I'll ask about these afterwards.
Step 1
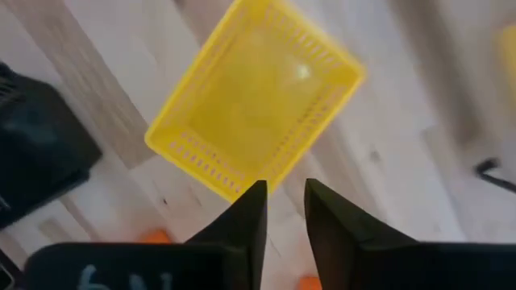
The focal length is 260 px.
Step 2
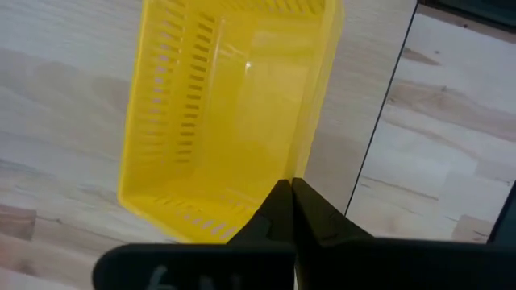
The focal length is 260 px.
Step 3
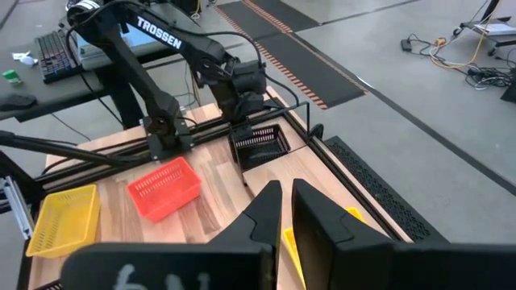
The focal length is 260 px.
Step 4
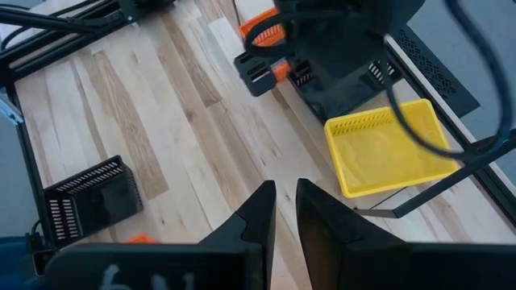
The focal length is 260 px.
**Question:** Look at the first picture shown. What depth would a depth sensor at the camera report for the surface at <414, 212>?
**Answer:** Approximately 0.288 m.

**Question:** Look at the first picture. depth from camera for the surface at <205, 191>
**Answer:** Around 0.276 m.

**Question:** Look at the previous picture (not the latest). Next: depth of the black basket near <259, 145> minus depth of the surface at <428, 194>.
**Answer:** -0.845 m.

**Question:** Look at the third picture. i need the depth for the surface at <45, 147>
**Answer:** Estimated at 0.614 m.

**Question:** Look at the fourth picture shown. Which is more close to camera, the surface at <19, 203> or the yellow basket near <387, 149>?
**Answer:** The yellow basket near <387, 149> is the nearer one.

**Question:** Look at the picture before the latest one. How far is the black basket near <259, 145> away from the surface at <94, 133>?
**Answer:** 1.889 m or so.

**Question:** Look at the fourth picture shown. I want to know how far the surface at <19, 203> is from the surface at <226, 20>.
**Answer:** They're about 0.570 m apart.

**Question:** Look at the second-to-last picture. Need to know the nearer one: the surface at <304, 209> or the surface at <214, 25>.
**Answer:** The closer one is the surface at <304, 209>.

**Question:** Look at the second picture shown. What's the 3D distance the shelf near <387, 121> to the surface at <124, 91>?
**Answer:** Around 0.248 m, point to point.

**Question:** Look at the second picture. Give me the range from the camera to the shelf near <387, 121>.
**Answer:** The shelf near <387, 121> sits about 0.258 m away.

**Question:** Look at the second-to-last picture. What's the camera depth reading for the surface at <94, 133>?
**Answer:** Approximately 2.092 m.

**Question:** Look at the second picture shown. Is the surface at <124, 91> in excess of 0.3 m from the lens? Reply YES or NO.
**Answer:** NO

